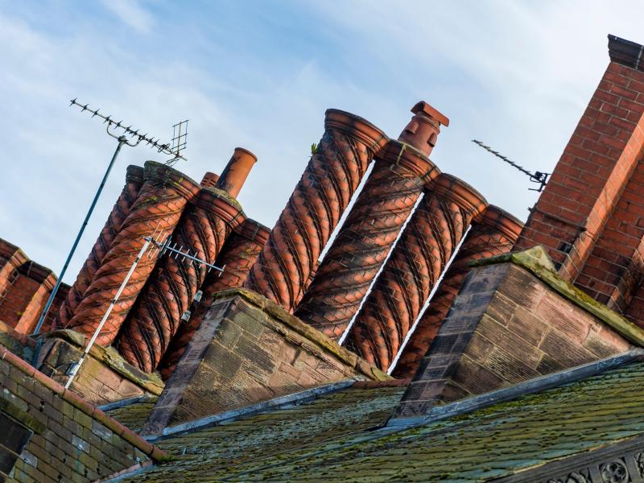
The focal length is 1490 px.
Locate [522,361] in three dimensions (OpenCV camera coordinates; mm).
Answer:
(1711, 1029, 12757)

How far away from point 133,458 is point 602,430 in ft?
25.1

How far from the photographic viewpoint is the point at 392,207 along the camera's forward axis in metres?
26.9

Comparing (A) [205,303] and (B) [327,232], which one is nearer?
(B) [327,232]

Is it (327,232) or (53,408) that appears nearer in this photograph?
(53,408)

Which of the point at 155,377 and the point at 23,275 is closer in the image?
the point at 155,377

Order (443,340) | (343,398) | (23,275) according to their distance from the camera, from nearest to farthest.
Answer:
1. (443,340)
2. (343,398)
3. (23,275)

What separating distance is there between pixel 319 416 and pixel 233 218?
54.5 ft

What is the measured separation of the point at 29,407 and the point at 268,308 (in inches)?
153

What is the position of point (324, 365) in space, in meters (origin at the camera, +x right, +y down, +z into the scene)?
(0.03, 1.52, 18.41)

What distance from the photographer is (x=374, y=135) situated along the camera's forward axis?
89.4 ft

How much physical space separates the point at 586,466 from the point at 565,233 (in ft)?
22.4

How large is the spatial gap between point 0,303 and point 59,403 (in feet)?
76.9

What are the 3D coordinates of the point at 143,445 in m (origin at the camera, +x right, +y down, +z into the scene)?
(-1.84, 2.11, 15.44)

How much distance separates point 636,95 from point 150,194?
18618 mm

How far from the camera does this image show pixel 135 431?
1846 cm

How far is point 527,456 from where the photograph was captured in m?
8.32

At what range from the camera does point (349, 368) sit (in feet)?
61.5

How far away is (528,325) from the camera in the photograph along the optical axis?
42.2 feet

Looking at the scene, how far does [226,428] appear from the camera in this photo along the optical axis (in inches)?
667

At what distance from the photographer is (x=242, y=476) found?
1162 cm

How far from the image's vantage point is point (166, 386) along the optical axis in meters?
18.5

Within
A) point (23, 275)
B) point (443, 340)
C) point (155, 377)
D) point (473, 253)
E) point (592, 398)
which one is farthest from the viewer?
point (23, 275)
